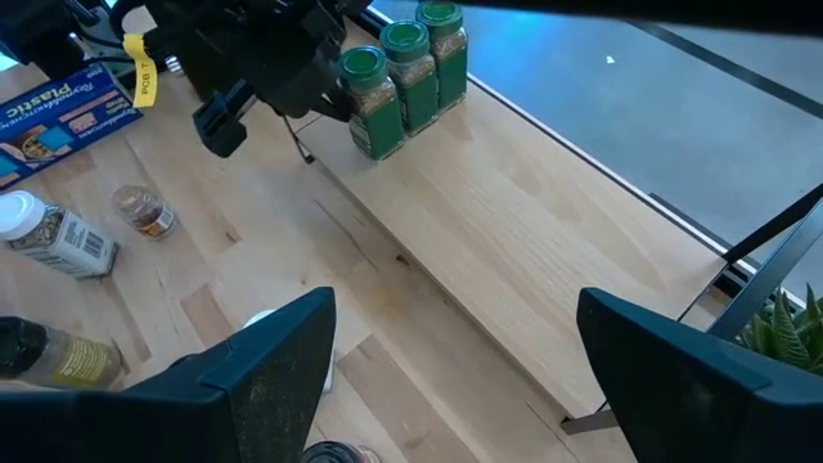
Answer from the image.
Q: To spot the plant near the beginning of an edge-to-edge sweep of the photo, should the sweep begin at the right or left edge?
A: Right.
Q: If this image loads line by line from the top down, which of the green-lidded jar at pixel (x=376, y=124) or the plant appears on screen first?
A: The green-lidded jar.
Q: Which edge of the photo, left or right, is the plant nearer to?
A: Right.
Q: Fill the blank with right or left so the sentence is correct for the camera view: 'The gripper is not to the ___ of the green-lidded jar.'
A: Left.
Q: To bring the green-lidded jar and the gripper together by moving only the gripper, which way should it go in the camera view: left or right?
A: Left.
